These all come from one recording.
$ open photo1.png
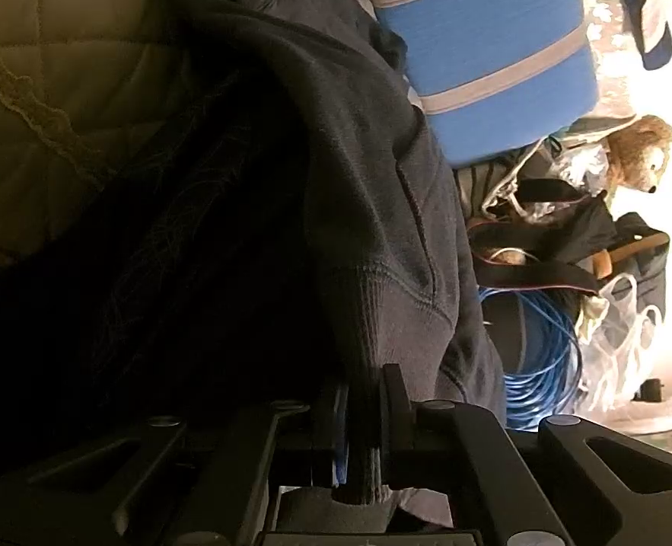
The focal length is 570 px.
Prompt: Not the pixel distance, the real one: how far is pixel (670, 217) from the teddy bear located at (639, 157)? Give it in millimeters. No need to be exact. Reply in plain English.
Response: Close to 568 millimetres.

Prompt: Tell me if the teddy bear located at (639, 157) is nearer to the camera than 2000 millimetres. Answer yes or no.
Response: Yes.

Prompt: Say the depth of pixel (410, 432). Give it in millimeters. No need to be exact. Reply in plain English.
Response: Somewhere near 99 millimetres.

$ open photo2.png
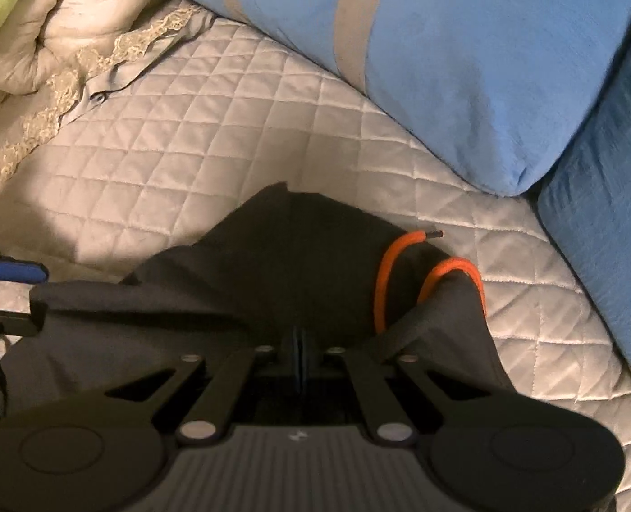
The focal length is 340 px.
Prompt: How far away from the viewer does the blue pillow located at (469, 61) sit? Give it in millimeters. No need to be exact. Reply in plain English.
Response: 184 millimetres or so.

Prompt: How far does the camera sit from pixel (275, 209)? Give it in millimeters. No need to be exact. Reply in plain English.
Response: That's 220 millimetres.

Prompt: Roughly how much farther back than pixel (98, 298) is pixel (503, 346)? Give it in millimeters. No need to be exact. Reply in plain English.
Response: Around 36 millimetres, I think.

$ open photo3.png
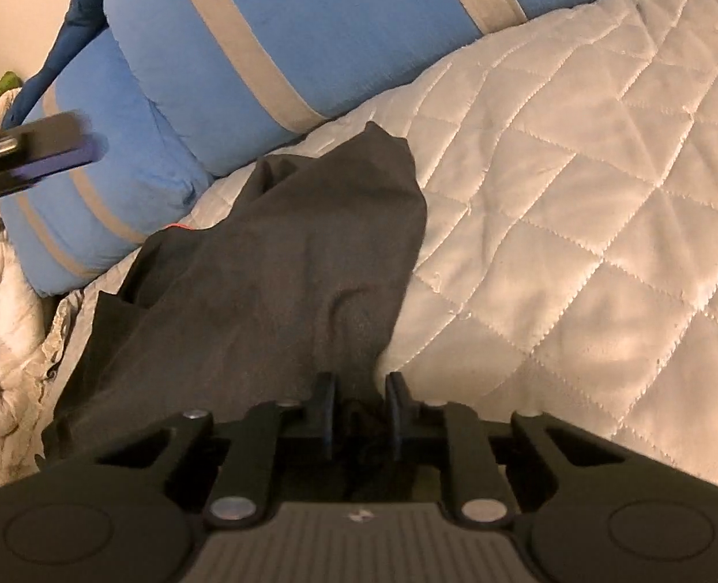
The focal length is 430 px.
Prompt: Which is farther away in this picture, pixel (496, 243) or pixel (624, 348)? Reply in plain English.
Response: I'd go with pixel (496, 243).

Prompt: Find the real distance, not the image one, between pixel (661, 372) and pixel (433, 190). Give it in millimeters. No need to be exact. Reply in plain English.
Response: approx 162 millimetres

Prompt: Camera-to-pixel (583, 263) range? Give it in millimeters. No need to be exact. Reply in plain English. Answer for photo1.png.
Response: Looks like 1056 millimetres.

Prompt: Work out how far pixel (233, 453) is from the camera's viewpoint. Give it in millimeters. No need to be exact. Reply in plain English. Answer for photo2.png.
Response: Looks like 51 millimetres.

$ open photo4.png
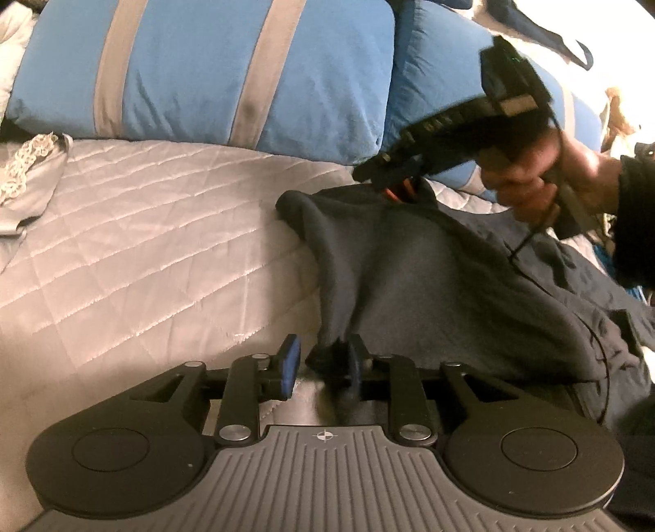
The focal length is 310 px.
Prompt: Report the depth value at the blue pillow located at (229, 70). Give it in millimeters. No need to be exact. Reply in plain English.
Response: Approximately 285 millimetres.

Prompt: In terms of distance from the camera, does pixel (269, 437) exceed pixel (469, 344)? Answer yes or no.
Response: No.

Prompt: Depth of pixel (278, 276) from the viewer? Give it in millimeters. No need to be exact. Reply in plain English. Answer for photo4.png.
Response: The depth is 217 millimetres.

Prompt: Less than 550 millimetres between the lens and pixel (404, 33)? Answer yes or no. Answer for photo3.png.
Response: Yes.

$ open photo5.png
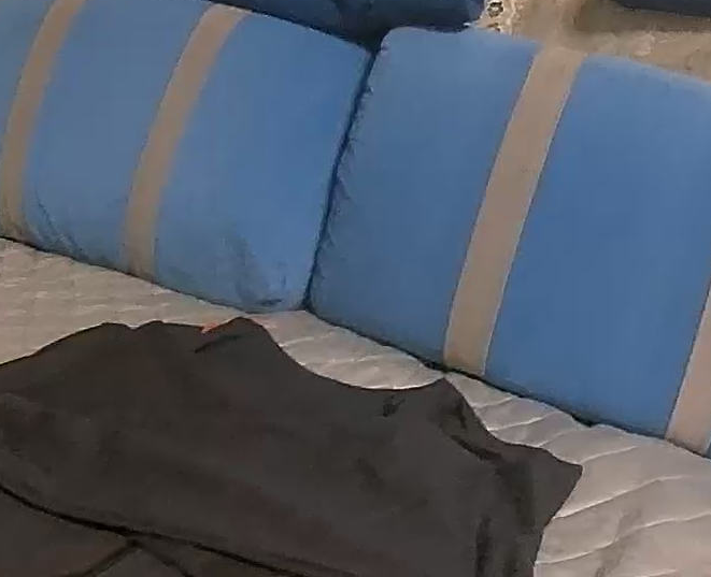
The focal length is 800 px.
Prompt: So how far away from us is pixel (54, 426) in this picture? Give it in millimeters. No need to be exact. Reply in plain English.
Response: I'd estimate 545 millimetres.

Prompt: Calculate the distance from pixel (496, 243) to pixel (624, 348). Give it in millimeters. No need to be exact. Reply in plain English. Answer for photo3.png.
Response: They're about 77 millimetres apart.

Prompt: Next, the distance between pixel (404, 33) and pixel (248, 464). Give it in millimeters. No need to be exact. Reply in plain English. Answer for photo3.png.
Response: Around 349 millimetres, point to point.

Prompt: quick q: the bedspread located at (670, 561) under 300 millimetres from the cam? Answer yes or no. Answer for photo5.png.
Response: No.

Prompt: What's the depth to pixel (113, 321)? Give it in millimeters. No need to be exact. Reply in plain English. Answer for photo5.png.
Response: Roughly 735 millimetres.

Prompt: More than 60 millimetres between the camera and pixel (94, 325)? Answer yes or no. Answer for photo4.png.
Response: Yes.

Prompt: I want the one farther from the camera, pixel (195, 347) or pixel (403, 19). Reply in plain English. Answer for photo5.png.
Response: It's pixel (403, 19).

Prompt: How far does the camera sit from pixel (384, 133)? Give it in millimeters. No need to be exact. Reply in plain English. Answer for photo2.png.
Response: It's roughly 291 millimetres from the lens.

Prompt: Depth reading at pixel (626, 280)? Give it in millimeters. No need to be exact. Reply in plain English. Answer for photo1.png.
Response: Estimated at 1234 millimetres.

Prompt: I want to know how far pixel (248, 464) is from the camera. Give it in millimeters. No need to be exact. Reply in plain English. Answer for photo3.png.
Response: I'd say 69 millimetres.

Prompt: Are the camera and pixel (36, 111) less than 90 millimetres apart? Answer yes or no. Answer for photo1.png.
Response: No.

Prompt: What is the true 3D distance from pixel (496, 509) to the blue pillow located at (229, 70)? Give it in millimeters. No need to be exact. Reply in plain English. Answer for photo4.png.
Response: I get 401 millimetres.

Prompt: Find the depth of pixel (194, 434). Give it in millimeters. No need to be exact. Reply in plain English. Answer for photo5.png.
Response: It's 553 millimetres away.

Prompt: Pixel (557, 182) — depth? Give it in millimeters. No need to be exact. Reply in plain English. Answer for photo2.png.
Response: It's about 201 millimetres away.

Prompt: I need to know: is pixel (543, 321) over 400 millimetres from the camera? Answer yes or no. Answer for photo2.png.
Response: No.

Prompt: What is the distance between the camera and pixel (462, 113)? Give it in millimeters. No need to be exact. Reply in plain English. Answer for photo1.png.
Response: I'd estimate 859 millimetres.

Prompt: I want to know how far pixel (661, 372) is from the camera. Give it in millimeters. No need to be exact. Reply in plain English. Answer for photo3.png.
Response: The depth is 106 millimetres.

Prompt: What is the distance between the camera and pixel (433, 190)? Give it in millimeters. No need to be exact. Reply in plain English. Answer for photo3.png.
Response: Looks like 237 millimetres.

